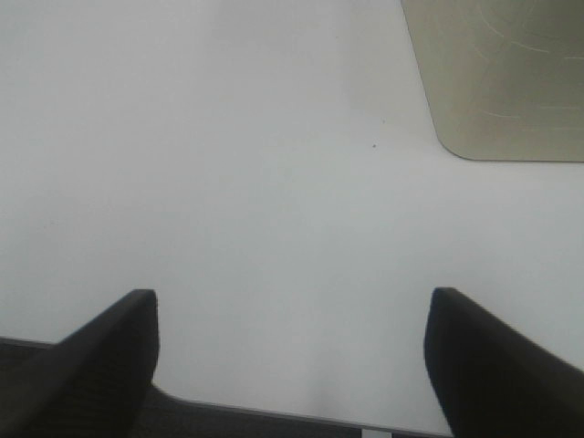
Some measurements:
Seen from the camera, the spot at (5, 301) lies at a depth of 34.0 cm.
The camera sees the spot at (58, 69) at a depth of 46.9 cm.
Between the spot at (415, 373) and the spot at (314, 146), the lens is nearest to the spot at (415, 373).
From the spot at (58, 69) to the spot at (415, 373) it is 43.8 cm.
